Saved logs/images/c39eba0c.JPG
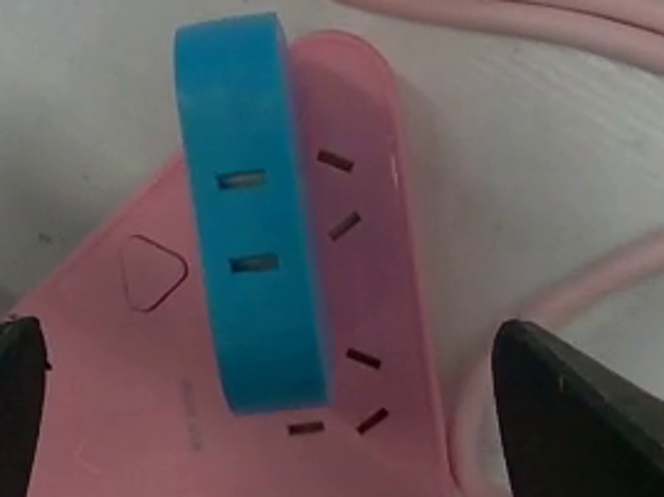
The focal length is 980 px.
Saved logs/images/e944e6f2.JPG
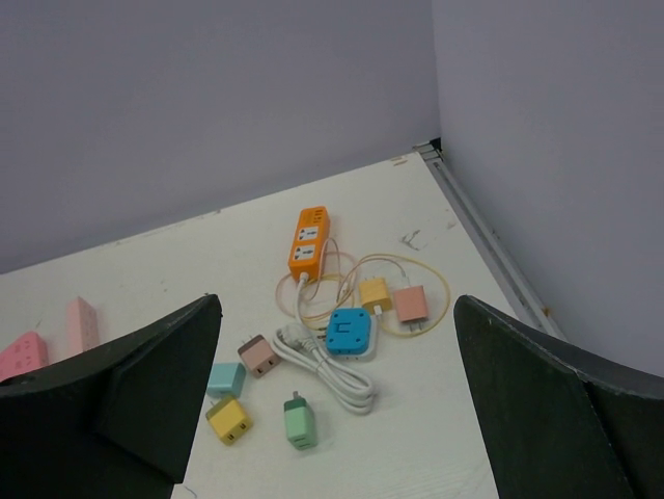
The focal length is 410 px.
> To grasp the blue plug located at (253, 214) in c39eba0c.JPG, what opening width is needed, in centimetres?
1.7 centimeters
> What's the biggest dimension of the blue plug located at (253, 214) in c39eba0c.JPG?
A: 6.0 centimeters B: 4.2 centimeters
A
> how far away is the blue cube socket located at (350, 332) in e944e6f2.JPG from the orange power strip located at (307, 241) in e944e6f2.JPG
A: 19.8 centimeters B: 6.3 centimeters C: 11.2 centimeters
A
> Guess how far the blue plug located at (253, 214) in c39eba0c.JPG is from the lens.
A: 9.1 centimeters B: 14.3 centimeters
B
